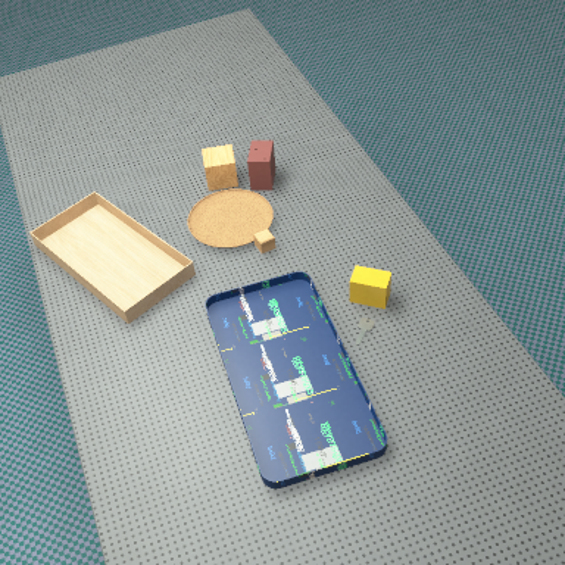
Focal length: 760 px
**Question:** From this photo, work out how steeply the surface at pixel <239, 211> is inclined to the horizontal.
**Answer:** Roughly 0 degrees.

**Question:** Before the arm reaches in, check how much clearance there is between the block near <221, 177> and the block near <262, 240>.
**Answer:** Roughly 0.168 meters.

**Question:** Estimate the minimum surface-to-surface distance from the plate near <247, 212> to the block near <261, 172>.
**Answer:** Roughly 0.014 meters.

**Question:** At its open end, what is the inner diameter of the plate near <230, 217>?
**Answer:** Roughly 0.159 meters.

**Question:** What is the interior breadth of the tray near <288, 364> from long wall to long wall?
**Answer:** Roughly 0.183 meters.

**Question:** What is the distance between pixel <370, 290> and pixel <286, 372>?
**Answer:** Roughly 0.196 meters.

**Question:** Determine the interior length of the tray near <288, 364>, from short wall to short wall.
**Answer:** Roughly 0.366 meters.

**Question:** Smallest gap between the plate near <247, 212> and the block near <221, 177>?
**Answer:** Roughly 0.018 meters.

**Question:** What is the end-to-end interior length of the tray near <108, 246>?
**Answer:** Roughly 0.293 meters.

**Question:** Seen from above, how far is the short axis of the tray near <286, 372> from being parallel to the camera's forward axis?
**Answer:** Roughly 72 degrees.

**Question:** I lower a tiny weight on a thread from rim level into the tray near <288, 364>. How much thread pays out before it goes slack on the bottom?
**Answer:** Roughly 0.019 meters.

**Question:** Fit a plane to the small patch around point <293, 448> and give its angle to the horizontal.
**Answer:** Roughly 0 degrees.

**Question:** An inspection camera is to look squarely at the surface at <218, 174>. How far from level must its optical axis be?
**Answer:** Roughly 0 degrees.

